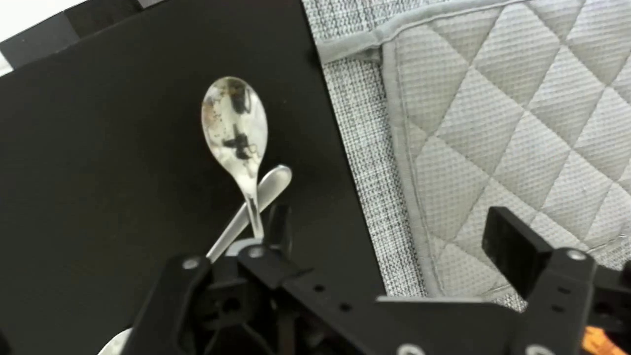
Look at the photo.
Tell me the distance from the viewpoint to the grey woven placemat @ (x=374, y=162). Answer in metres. 0.228
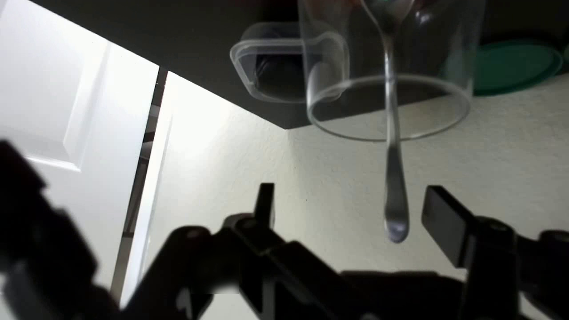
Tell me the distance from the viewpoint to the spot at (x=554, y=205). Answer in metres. 0.286
